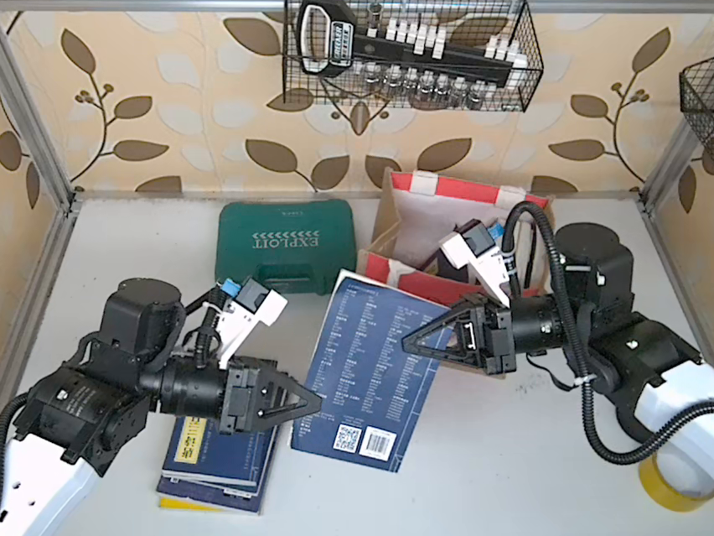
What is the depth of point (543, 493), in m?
0.85
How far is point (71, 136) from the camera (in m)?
1.16
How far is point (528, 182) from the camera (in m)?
1.23
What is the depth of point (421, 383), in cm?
63.7
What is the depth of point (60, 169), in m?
1.21
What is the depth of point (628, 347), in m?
0.55
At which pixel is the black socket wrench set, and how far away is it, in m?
(340, 40), 0.867 m
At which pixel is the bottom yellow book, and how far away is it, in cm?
(179, 503), 84.0 cm
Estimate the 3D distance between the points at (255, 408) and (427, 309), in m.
0.20
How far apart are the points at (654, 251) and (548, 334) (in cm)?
65.9
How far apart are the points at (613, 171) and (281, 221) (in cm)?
65.9
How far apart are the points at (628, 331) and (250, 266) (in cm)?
63.6
